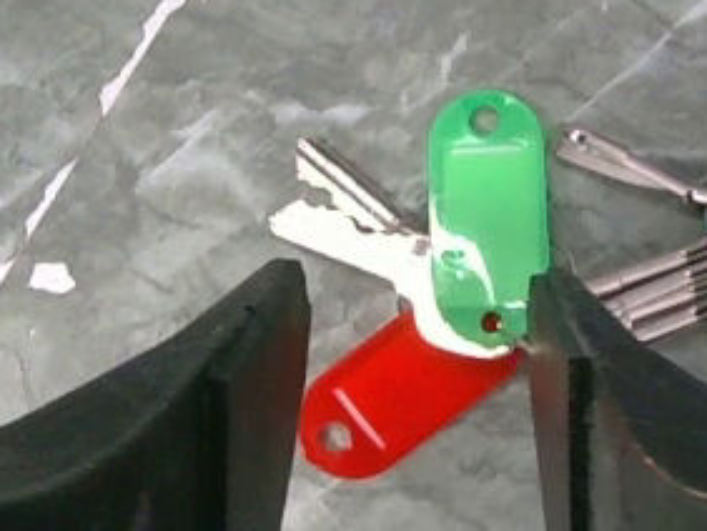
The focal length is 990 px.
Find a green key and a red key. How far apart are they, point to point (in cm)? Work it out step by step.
Green key: at (490, 151), depth ≈ 18.6 cm
Red key: at (399, 389), depth ≈ 18.5 cm
Offset across the image ≈ 4.8 cm
Depth offset = 18.6 − 18.5 = 0.1 cm
Straight-line distance = √(offset across the image² + depth offset²) = √(4.8² + 0.1²) = 4.8 cm
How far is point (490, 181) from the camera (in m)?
0.184
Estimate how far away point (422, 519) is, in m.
0.187
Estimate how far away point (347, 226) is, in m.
0.191
